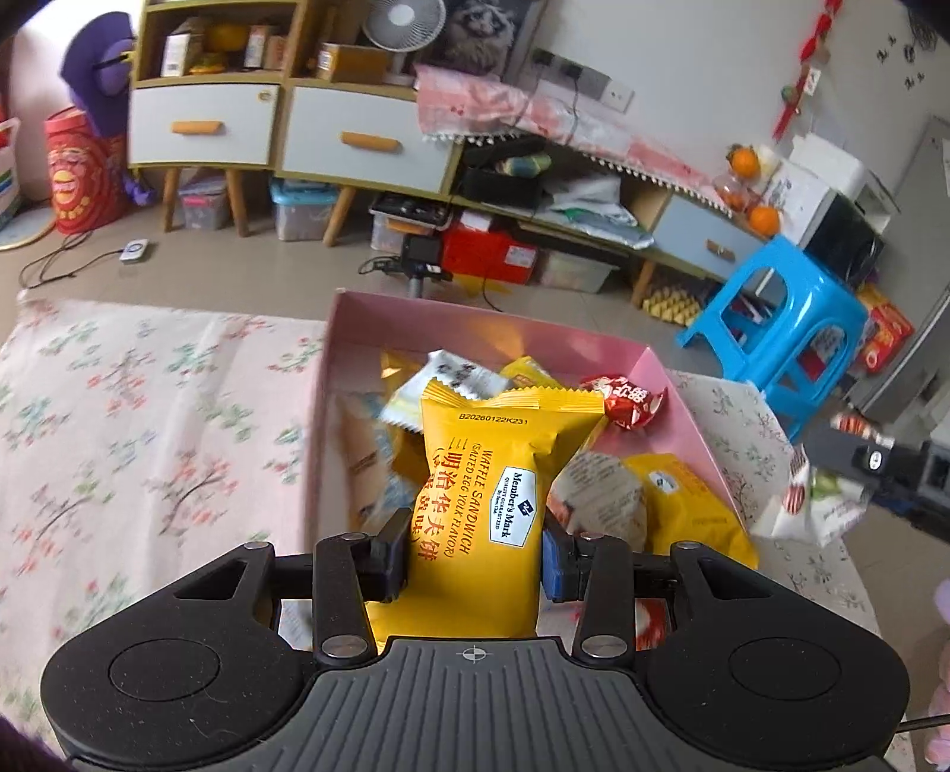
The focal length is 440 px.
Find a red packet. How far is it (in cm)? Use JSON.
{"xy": [630, 404], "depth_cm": 30.5}
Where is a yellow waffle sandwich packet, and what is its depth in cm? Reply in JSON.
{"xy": [493, 475], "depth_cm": 13.0}
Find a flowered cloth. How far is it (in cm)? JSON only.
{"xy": [131, 428], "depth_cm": 20.6}
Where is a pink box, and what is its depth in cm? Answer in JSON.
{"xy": [345, 357], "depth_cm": 28.2}
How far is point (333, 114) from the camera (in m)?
0.719
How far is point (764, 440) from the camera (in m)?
0.401
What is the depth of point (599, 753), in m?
0.039
